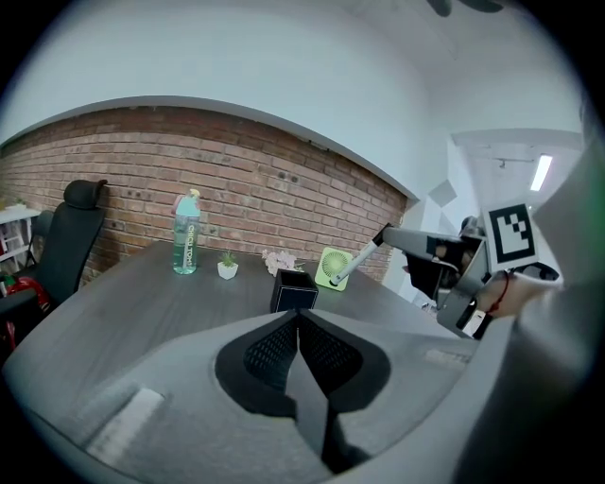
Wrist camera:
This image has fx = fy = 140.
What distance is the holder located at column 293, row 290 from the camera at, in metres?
Around 0.300 m.
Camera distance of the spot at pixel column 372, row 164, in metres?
Maybe 0.762 m.
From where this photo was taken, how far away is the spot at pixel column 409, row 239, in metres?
Its depth is about 0.150 m.
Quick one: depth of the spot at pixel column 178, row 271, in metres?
It's 0.384 m away.
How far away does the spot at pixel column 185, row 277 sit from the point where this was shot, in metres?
Somewhere near 0.383 m.
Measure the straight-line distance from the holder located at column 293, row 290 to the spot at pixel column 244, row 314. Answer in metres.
My estimate is 0.155 m.
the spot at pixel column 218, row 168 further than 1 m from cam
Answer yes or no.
no
